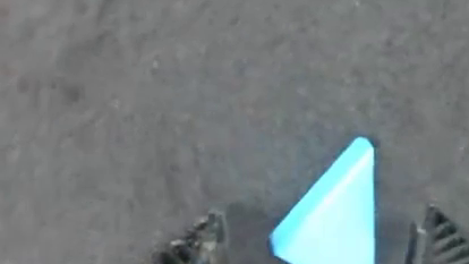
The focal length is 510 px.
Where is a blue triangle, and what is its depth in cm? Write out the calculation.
Location: (325, 236)
Opposite edges: (281, 222), (374, 222)
Size in the image = 374 - 281 = 93 px
True size: about 2.5 cm
Depth = focal length * true size / size in the image = 510 * 2.5 / 93 = 13.7 cm
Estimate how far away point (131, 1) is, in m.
0.104
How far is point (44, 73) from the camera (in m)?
0.106
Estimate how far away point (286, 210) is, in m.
0.134
